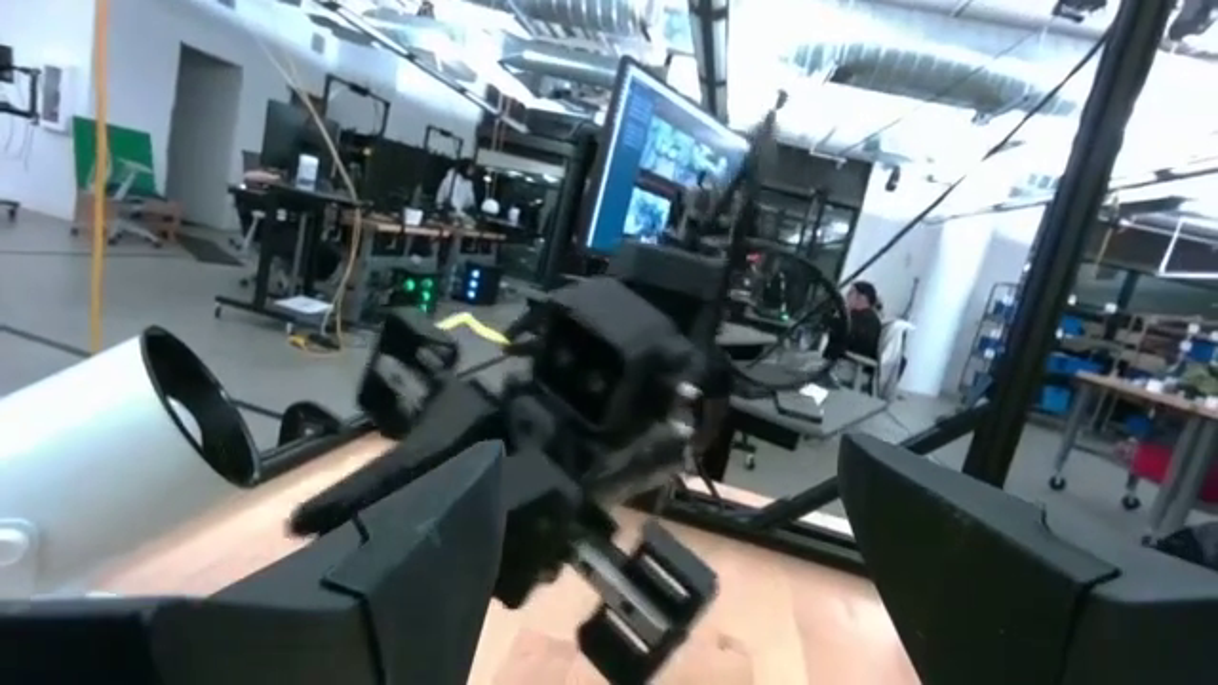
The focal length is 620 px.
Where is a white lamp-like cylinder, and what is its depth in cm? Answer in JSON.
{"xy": [128, 453], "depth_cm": 30.1}
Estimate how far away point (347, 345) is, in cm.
423.9
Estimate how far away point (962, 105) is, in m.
4.22
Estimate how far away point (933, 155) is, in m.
4.82
